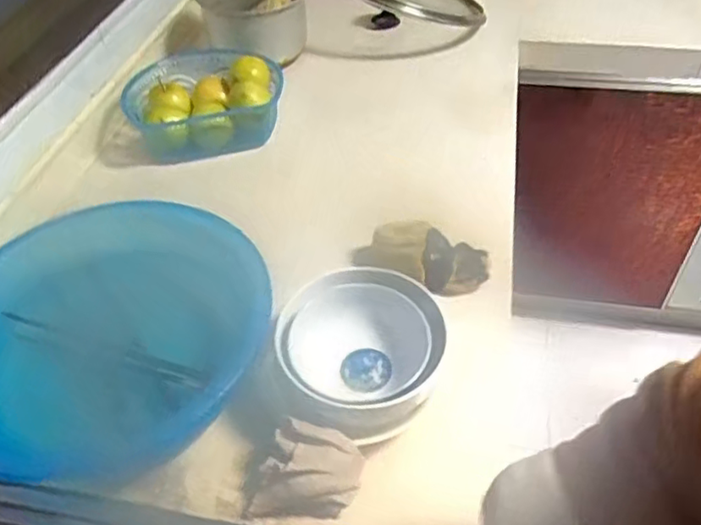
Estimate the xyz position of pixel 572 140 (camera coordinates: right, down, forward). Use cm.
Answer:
(44.2, -24.2, 123.7)

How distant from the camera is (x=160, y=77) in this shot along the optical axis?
0.87 meters

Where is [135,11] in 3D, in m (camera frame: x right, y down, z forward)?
(-0.340, -0.397, 0.983)

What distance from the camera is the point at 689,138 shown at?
45.02 inches

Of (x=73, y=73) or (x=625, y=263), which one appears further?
(x=625, y=263)

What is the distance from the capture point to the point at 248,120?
0.84m

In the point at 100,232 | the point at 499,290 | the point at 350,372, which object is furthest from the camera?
the point at 499,290

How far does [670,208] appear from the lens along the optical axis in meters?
1.27

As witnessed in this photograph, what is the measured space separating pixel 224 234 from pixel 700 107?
3.016 ft

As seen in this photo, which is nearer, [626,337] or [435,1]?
[435,1]

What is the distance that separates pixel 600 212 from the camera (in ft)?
4.35

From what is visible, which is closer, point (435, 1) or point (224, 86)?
point (224, 86)

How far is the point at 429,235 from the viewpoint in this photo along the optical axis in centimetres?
65.2

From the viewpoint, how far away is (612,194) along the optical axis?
1276 millimetres

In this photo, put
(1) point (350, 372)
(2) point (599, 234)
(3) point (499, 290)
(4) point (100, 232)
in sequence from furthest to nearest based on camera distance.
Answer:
1. (3) point (499, 290)
2. (2) point (599, 234)
3. (4) point (100, 232)
4. (1) point (350, 372)

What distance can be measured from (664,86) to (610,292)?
574 millimetres

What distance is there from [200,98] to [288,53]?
0.22 metres

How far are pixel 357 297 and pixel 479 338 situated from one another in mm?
1168

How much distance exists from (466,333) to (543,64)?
777 millimetres

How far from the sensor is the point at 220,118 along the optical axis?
83.5 centimetres

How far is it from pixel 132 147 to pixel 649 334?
133.8 cm

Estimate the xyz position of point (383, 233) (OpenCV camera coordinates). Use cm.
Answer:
(3.7, -3.3, 69.5)

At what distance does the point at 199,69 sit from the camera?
0.96m
